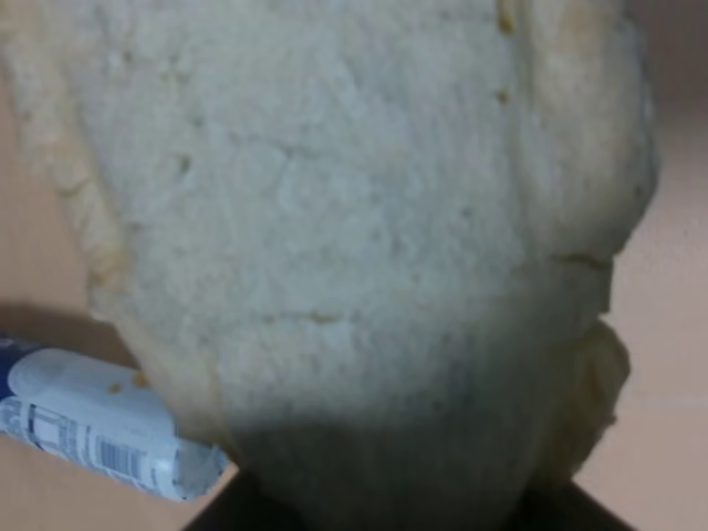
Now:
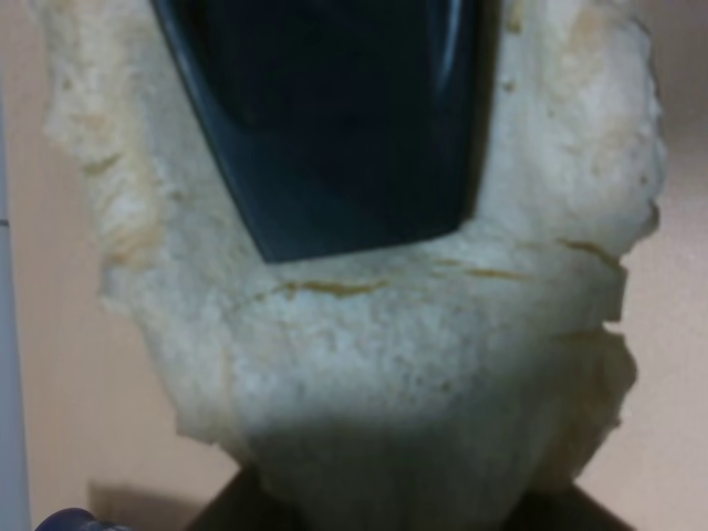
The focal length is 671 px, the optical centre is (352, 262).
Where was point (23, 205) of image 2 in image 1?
out of view
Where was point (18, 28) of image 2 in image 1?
out of view
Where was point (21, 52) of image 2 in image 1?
out of view
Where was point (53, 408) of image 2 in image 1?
out of view
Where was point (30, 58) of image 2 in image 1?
out of view
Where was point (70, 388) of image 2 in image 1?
out of view
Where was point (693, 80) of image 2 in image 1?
out of view
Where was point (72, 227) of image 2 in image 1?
out of view
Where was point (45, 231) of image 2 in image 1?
out of view
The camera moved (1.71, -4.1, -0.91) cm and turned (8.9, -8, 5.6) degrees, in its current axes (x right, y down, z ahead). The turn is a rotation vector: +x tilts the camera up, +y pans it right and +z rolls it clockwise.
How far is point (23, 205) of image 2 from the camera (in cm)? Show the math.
In image 1: out of view, so can't triangulate
Depth by eye: about 44.7 cm
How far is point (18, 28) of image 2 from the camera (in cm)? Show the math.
In image 1: out of view, so can't triangulate
Depth by eye: about 41.2 cm
